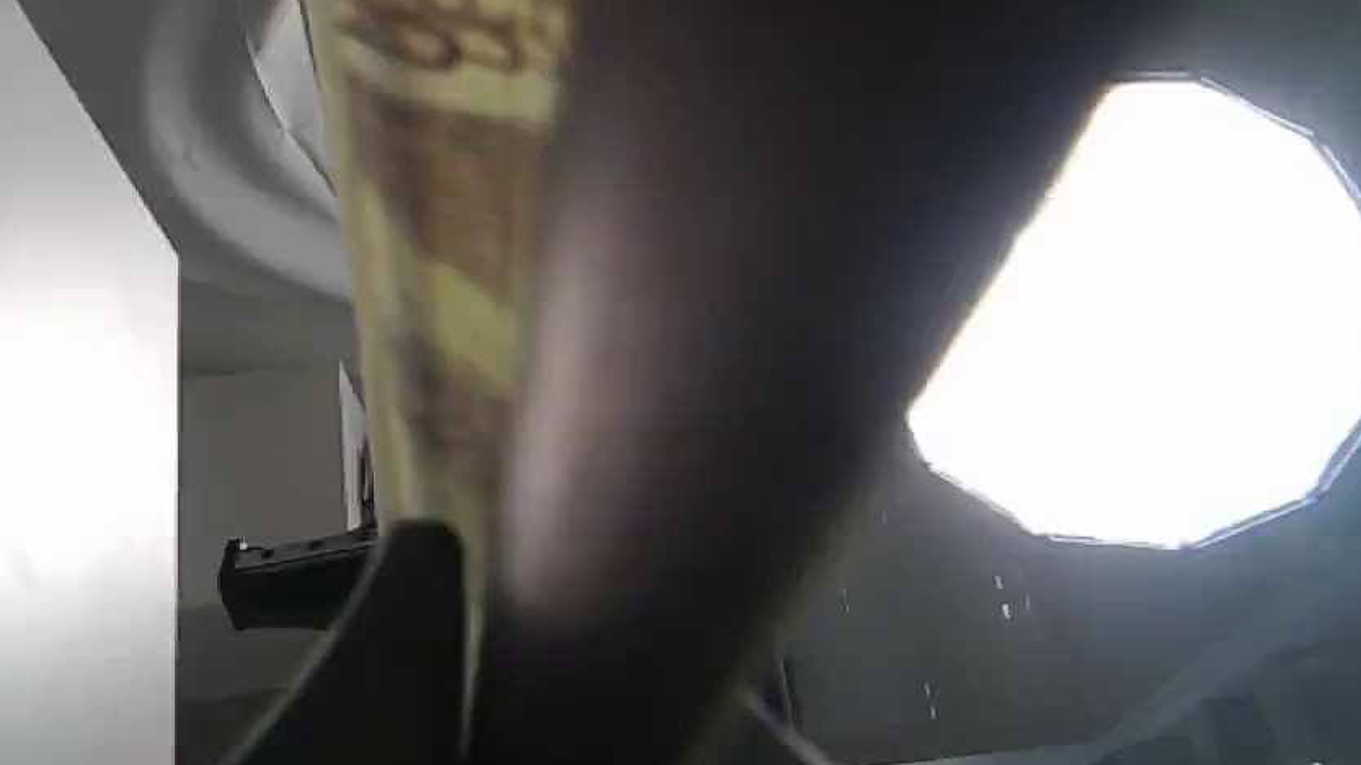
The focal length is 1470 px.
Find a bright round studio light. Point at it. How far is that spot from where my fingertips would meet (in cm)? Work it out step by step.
Where the fingertips would meet: pixel (501, 637), depth ≈ 12.2 cm
Bright round studio light: pixel (1159, 385), depth ≈ 285.2 cm
Forward = object depth - fingertip depth = 285.2 - 12.2 = 273.0 cm
Right of the fingertips ≈ 130.8 cm
Down from the fingertips ≈ 17.2 cm
Total distance = √(forward² + right² + down²) = √(273.0² + 130.8² + 17.2²) = 303.2 cm
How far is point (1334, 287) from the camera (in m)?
2.87
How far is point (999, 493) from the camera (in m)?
2.82
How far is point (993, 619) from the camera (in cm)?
549.5
